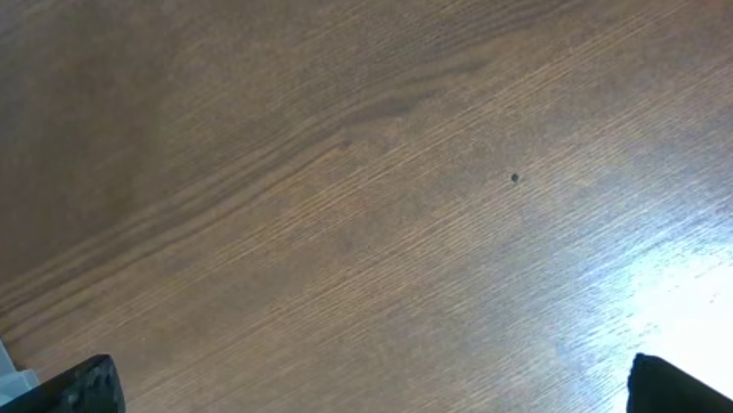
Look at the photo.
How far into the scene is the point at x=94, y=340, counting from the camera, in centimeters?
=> 32.9 cm.
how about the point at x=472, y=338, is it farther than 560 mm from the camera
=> No.
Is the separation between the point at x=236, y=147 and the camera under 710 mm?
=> Yes.
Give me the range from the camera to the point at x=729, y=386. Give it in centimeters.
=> 32.1 cm.
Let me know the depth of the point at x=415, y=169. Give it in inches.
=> 12.8 in.
